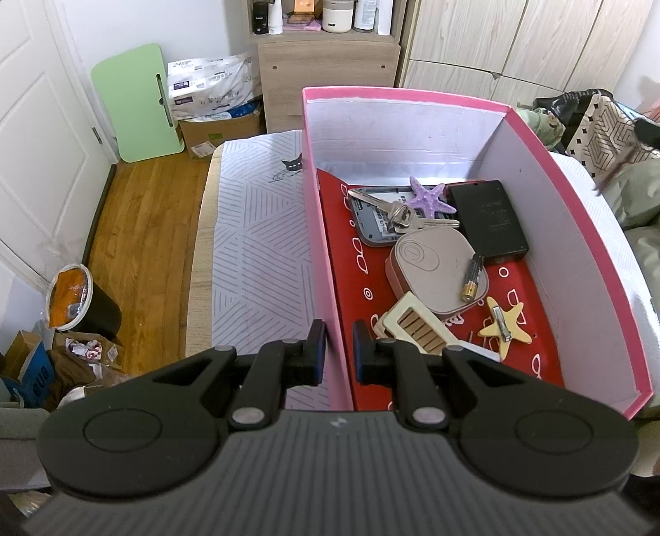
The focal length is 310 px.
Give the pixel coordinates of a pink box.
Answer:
(326, 231)

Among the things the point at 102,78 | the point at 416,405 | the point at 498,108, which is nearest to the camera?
the point at 416,405

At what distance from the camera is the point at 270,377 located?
7.4 cm

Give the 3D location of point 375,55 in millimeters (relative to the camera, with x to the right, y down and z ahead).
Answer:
(133, -667, 868)

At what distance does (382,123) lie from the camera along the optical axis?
267 millimetres

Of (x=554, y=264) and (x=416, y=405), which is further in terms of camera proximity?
(x=554, y=264)

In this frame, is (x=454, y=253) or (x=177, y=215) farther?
(x=177, y=215)

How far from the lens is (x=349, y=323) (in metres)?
0.207

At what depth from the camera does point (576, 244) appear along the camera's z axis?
7.87 inches

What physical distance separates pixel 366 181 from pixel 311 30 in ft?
2.834

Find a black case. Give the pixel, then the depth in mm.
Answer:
(487, 221), 274 mm

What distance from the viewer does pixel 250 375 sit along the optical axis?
7.5 cm

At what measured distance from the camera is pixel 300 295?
0.846 ft

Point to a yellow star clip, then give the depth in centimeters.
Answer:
(503, 326), 22.2 centimeters

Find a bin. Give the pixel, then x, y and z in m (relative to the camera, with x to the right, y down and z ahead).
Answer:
[76,305], at (-0.823, 0.161, 0.711)

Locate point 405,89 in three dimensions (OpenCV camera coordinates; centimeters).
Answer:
(6.1, -14.6, 23.9)

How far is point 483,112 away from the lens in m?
0.261

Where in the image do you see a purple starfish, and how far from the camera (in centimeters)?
(427, 198), 28.4 centimeters

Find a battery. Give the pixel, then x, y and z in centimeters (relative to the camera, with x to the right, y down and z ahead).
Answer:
(472, 276), at (10.6, 1.7, 22.3)

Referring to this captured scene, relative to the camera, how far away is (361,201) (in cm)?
27.5

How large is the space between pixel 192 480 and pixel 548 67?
1.437m

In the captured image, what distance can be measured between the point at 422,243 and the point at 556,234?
0.426 ft

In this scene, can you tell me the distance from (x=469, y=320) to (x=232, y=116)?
1.250 metres
